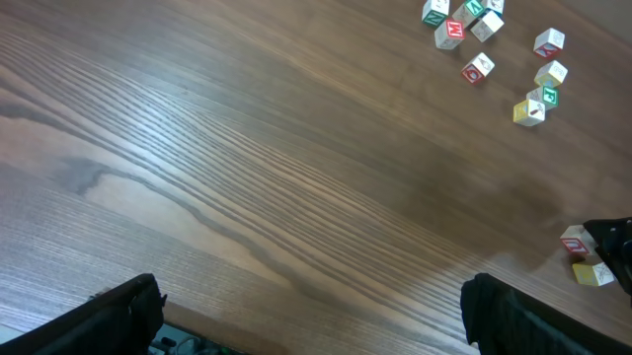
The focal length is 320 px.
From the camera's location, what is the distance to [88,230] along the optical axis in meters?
0.359

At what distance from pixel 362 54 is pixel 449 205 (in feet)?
0.835

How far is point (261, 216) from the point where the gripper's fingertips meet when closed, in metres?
0.313

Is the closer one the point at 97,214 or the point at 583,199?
the point at 97,214

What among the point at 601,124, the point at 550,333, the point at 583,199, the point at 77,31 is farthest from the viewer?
the point at 601,124

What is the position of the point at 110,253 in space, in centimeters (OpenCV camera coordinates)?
(-23.4, 8.6, 35.9)

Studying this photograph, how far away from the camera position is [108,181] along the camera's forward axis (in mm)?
373

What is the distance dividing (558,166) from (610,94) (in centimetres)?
19.4

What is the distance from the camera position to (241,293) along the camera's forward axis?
37.9cm

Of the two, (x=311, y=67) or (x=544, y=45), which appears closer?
(x=311, y=67)

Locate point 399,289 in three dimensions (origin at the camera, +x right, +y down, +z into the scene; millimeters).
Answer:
(107, 146, 419)

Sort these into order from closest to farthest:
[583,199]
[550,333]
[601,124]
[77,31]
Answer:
[550,333]
[77,31]
[583,199]
[601,124]

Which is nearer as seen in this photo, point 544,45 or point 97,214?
point 97,214

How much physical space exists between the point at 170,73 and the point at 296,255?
28.5 centimetres

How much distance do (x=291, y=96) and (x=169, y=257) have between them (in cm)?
25.6

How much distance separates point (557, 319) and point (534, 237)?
1.627 ft

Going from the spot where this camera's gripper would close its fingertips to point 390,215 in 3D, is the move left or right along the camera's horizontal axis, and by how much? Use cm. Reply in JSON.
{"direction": "right", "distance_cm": 10.0}

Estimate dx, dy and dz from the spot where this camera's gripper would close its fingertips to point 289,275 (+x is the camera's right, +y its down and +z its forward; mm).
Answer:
(-33, 86, 299)

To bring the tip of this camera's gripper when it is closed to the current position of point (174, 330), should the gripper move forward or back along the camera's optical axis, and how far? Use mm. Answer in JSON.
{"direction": "forward", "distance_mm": 235}

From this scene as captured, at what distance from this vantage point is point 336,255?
0.410 m

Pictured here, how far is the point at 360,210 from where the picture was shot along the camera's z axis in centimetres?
42.8

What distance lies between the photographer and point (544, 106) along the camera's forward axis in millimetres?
498

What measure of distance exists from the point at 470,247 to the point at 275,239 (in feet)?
0.901

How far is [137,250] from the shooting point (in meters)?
0.365

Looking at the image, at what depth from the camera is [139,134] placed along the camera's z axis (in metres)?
0.390

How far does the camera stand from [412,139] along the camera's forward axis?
464mm

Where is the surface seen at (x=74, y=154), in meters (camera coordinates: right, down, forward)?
(-0.284, -0.028, 0.372)
